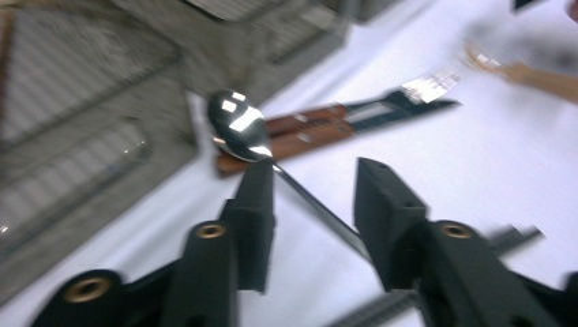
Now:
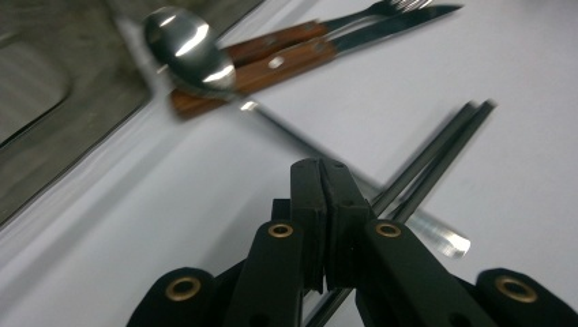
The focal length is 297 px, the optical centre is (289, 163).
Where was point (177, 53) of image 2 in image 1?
[229, 123]
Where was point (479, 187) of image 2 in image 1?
hidden
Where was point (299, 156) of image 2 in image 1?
[318, 220]
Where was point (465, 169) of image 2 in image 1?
hidden
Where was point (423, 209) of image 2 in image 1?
hidden
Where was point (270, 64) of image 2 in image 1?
[300, 138]
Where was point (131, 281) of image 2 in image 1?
hidden
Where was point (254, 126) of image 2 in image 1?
[281, 188]
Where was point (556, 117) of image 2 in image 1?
[534, 210]
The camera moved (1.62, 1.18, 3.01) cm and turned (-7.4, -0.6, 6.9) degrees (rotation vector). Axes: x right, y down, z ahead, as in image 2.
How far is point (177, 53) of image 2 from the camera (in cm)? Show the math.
Same point in image 1: (229, 123)
Lens distortion: small
With the camera's turn undone = (229, 123) rotated by (7.4, 0.6, -6.9) degrees = (224, 91)
Disparity in x = 224 - 177 = 47 px
Pixels from centre = 224 - 289 = -65 px
Depth = (focal length · move right - pixels from centre · move ahead) / disparity = (297 · 1.62 - (-65) · 3.01) / 47 = (481.14 - (-195.65)) / 47 = 676.79 / 47 = 14.4 cm
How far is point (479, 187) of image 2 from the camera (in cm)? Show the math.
Same point in image 1: hidden, so can't triangulate
Depth ≈ 14.5 cm
